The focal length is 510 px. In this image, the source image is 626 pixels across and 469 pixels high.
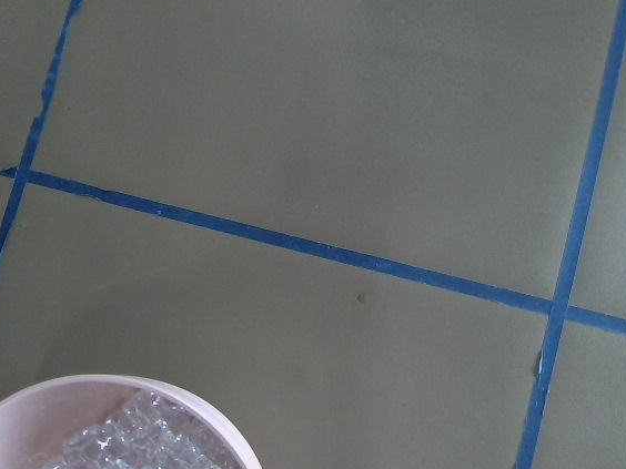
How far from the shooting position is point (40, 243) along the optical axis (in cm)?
38.7

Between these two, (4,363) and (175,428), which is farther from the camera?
(4,363)

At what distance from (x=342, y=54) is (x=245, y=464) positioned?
0.28m

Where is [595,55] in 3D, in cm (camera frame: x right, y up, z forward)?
(19.9, 12.6, 35.7)

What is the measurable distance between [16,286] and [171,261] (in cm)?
12.0

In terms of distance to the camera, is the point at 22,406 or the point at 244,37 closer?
the point at 22,406

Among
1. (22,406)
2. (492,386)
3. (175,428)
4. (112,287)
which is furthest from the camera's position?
(112,287)

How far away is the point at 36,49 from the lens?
40.1cm

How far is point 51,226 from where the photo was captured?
38.7cm

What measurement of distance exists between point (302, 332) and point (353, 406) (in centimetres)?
6.1

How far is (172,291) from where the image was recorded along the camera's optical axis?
374 millimetres

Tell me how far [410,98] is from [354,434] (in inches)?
9.43

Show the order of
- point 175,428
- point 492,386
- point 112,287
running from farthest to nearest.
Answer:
point 112,287 → point 492,386 → point 175,428

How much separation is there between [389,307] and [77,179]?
0.25 m

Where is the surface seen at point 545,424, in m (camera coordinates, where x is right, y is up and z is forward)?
(0.155, -0.127, 0.341)

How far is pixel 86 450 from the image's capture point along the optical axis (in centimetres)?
32.9

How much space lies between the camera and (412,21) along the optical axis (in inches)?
14.67

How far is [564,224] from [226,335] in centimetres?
24.7

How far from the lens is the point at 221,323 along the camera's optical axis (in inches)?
14.50

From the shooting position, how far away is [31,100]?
0.40 m

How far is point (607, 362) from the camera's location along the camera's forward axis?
340 mm

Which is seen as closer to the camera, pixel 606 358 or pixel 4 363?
pixel 606 358

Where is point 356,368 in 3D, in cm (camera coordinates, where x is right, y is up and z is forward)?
(3.0, -9.3, 35.6)
